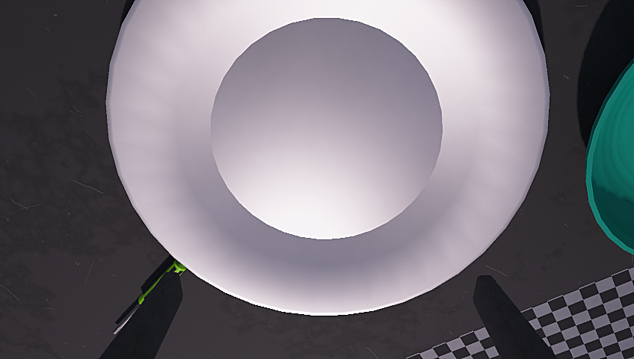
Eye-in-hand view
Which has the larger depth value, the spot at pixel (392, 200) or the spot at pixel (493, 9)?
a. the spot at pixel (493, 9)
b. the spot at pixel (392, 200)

b.

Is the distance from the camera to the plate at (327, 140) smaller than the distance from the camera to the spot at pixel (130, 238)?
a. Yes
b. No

a.

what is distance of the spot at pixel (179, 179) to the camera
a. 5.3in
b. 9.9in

b.

